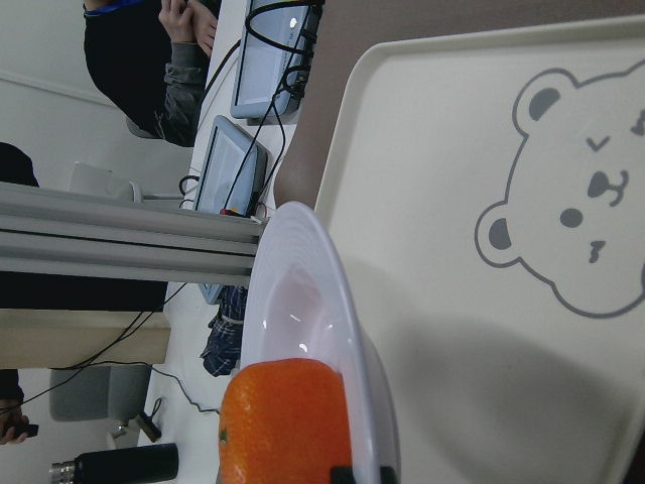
Question: Quick one: the surface at (104, 220) or the surface at (152, 96), which is farther out from the camera?
Answer: The surface at (152, 96).

Question: Is the surface at (190, 45) more than 60 centimetres from where the picture was taken? Answer yes or no.
Answer: Yes.

Question: Out of the surface at (179, 352) and the surface at (419, 175), which is closer in?
Answer: The surface at (419, 175).

